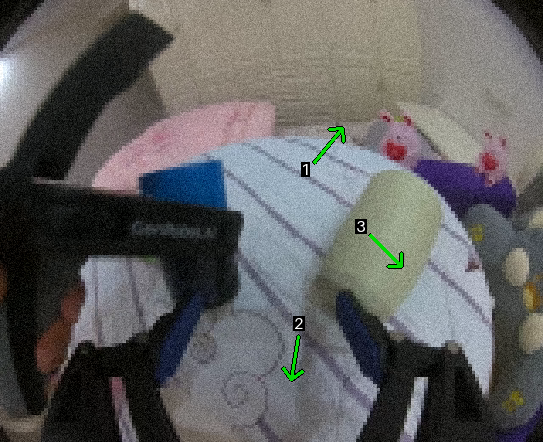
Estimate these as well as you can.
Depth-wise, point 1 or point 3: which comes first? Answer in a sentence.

Point 3 sits closer.

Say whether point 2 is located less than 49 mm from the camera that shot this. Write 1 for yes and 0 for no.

0

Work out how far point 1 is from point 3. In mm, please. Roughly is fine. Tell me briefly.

~1387 mm

